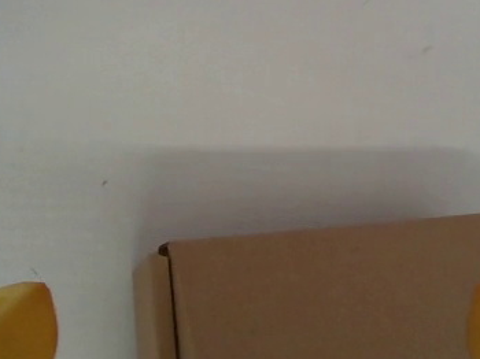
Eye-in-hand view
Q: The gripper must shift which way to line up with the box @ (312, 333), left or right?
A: right
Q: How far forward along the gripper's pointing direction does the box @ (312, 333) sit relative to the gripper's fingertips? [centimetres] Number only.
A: 4.9
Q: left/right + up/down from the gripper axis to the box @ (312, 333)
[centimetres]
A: 1.3 to the right, 6.3 down
